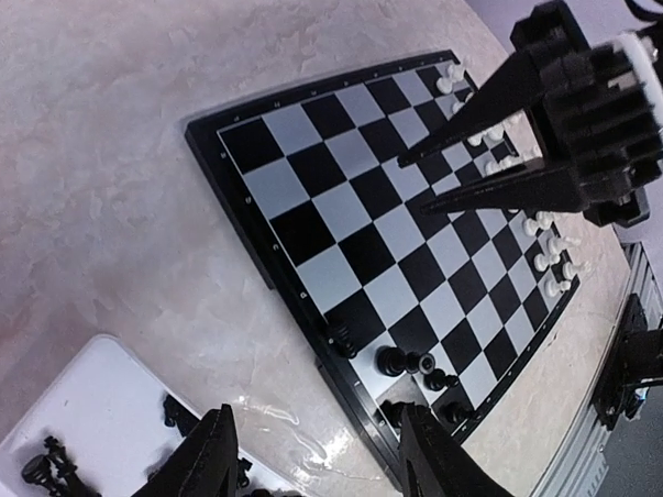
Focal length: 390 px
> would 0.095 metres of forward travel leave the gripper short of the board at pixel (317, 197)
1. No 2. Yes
2
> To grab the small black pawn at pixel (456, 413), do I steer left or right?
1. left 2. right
2
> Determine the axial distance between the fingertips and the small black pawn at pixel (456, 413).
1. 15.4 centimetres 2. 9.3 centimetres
2
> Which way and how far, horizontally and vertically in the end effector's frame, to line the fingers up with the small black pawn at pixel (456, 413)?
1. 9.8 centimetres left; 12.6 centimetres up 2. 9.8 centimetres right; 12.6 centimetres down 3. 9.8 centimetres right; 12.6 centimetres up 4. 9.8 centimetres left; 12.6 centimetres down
2
